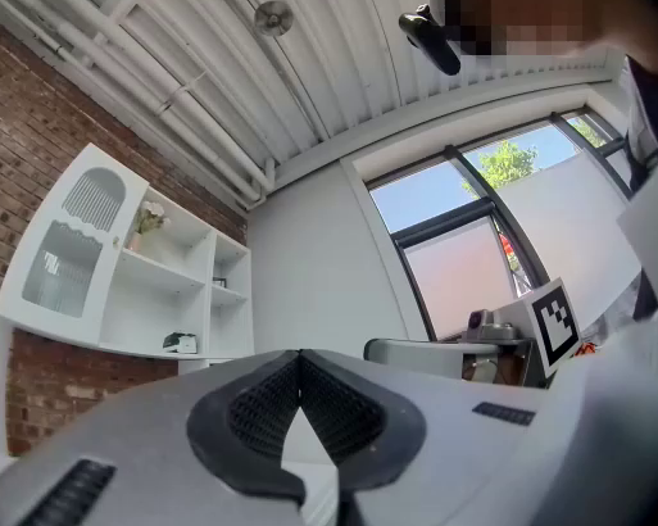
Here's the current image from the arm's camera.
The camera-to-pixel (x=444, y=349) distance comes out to 0.4 ft.
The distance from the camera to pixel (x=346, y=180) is 5.3 ft.
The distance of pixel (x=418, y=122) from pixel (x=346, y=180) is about 3.0 ft.
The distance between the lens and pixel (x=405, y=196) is 5.7 ft.
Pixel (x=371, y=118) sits 5.3 ft from the camera.
